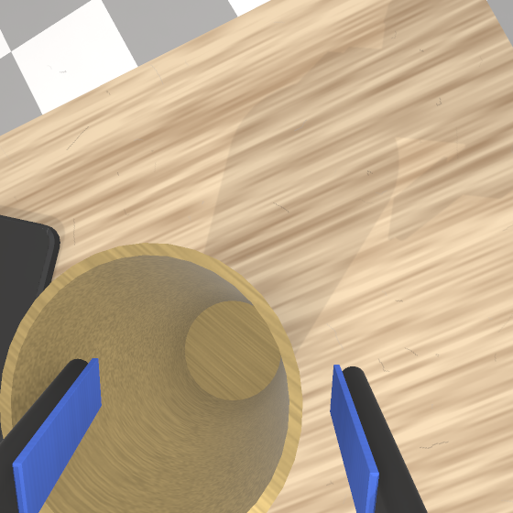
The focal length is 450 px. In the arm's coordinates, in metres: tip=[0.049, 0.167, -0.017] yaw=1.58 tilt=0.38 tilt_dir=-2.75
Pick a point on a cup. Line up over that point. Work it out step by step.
Cup: pixel (163, 384)
Going straight down, the gripper lands at: (256, 352)
Gap right in the picture ≈ -0.035 m
Gap up in the picture ≈ -0.012 m
Picture right, in the arm's axes = (cos(yaw), sin(yaw)) = (cos(1.58), sin(1.58)) = (-0.009, 1.000)
Picture up, in the arm's axes = (-sin(yaw), cos(yaw)) = (-1.000, -0.009)
Move = gap right × picture right + gap up × picture up = -0.035 × (-0.009, 1.000) + (-0.012) × (-1.000, -0.009) = (0.012, -0.035) m
Goal = tip + move = (0.049, 0.167) + (0.012, -0.035) = (0.061, 0.132) m
Distance to move = √(0.012² + (-0.035)²) = 0.037 m
Already lined up (within 0.02 m)? 0.037 ≥ 0.02, so no
